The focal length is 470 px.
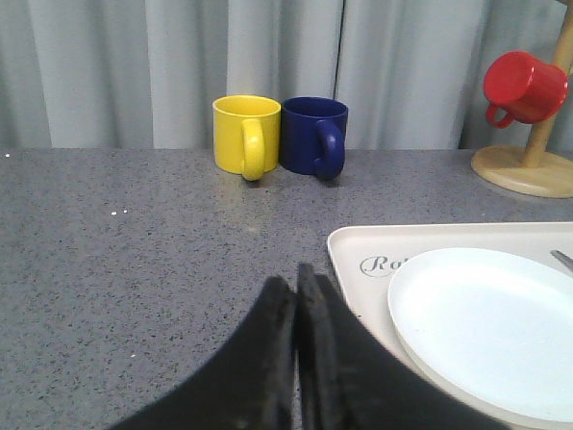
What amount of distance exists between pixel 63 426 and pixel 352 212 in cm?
35.0

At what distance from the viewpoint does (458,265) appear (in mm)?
439

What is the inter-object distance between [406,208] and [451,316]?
0.189 m

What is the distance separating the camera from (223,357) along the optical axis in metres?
0.081

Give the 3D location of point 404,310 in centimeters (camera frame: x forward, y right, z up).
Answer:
(39.1, 9.7, -7.8)

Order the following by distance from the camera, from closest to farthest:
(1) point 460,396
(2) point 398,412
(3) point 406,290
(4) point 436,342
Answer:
(2) point 398,412 < (1) point 460,396 < (4) point 436,342 < (3) point 406,290

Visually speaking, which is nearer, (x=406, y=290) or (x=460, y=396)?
(x=460, y=396)

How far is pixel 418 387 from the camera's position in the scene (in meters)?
0.070

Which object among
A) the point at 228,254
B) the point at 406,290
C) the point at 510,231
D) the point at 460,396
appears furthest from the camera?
the point at 510,231

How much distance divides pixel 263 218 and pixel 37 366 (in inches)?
10.12

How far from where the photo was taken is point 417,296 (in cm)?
40.8

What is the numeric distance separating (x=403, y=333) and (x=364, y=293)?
0.067 metres

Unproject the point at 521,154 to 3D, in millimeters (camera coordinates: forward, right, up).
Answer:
(685, 343, 89)

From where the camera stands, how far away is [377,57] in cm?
64.6

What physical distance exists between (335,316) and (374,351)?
0.57 inches

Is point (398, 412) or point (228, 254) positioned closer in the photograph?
point (398, 412)

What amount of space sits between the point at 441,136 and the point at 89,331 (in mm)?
559

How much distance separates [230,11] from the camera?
0.597m

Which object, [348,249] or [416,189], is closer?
[348,249]

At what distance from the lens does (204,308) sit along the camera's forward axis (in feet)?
1.278

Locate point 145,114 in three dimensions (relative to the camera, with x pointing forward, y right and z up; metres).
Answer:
(0.675, -0.201, 0.143)

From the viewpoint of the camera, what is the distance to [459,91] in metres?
0.677

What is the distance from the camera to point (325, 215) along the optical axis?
0.532 metres
